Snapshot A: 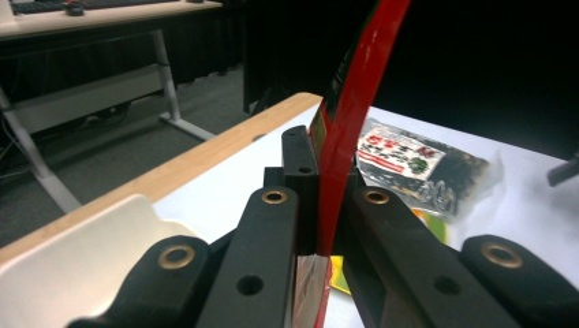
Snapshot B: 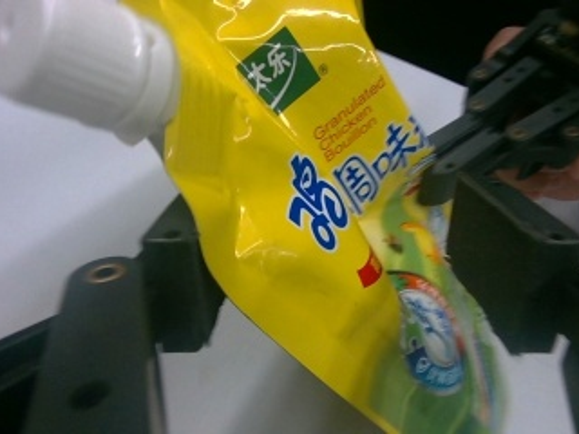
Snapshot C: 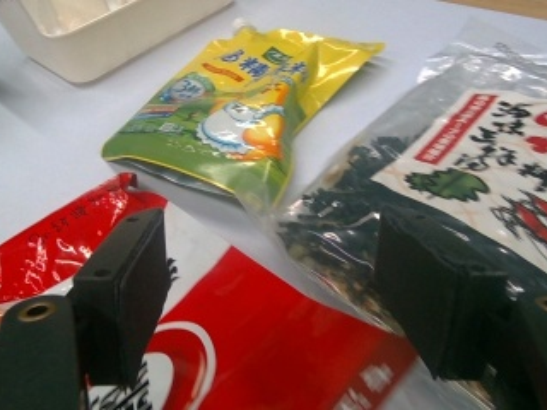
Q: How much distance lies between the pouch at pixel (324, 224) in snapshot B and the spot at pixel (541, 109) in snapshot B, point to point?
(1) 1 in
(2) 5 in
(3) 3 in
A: 2
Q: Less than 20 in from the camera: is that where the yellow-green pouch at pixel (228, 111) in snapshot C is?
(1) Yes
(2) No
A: 1
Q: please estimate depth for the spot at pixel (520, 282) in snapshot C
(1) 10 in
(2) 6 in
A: 2
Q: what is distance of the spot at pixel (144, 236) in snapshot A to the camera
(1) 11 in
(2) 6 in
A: 1
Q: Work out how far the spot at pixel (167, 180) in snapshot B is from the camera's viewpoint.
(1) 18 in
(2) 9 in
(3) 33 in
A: 2
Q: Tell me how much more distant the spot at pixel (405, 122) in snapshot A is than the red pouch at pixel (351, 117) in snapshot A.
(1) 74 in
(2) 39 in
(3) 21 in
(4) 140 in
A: 3
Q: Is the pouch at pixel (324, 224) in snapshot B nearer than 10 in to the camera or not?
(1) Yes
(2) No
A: 1
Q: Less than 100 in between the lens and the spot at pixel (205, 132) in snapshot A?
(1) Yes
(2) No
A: 1
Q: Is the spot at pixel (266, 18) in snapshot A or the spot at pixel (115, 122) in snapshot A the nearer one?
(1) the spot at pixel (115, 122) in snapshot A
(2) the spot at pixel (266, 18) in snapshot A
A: 2
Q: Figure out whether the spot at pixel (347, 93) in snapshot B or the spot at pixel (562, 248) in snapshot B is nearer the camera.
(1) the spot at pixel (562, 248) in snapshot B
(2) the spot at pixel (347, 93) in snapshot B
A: 1
